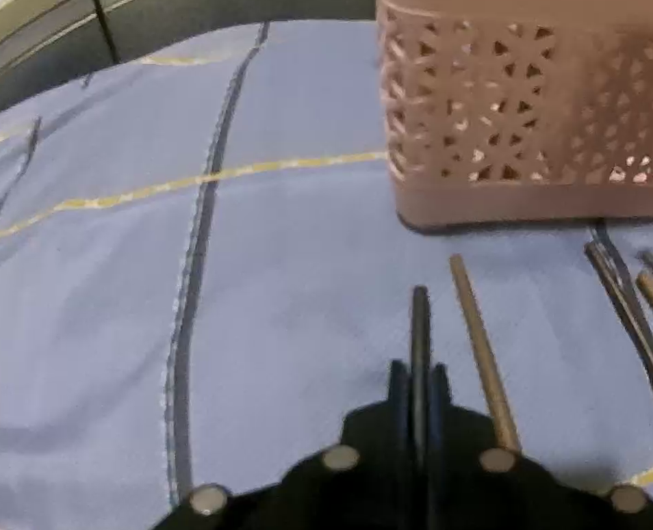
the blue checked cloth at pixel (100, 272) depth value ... 16.5 centimeters
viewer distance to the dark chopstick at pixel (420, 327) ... 13.1 centimeters
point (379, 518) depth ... 6.6 centimeters
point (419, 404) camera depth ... 10.8 centimeters
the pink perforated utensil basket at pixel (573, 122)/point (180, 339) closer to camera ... the pink perforated utensil basket at pixel (573, 122)
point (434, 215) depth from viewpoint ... 15.0 centimeters
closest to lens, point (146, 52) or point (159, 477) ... point (159, 477)
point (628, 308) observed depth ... 12.8 centimeters
